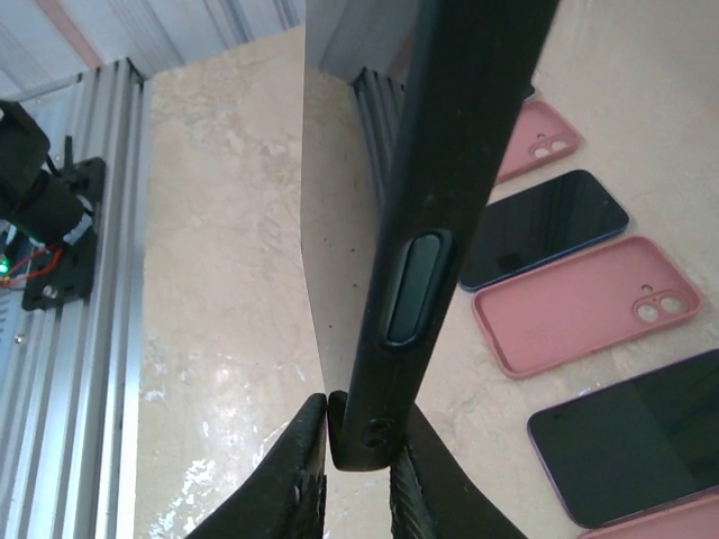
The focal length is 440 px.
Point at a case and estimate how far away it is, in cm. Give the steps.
Location: (610, 294)
Edges: (486, 338), (678, 271)
Apparent size = √((678 − 486)² + (338 − 271)²) = 203 px
Real size ≈ 15.3 cm
Distance from the camera = focal length × real size / apparent size = 440 × 15.3 / 203 = 33.2 cm
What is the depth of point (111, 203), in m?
0.502
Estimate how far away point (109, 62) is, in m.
0.665
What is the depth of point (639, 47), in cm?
46.1
